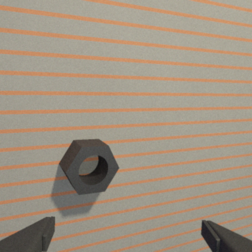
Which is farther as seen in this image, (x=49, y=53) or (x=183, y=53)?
(x=183, y=53)

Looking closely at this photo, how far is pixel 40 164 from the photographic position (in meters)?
0.213

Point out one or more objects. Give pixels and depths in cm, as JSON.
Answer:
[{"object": "nut", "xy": [98, 175], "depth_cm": 22.8}]

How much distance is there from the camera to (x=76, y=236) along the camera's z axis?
24.4cm

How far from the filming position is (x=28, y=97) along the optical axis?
0.198m

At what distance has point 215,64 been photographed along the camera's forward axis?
274mm

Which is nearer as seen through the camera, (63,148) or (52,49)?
(52,49)

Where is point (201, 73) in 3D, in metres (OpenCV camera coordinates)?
(0.071, -0.050, 0.269)

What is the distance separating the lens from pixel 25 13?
0.185 m

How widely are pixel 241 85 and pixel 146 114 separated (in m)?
0.118

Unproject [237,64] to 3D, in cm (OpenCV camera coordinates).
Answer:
(11.3, -6.3, 28.8)

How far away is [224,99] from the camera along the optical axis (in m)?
0.290

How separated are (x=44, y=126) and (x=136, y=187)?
0.107 m

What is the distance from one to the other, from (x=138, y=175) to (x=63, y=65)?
0.122 meters

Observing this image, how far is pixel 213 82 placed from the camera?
278 mm

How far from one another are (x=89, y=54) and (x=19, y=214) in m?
0.136

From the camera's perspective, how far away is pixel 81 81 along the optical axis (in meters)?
0.214
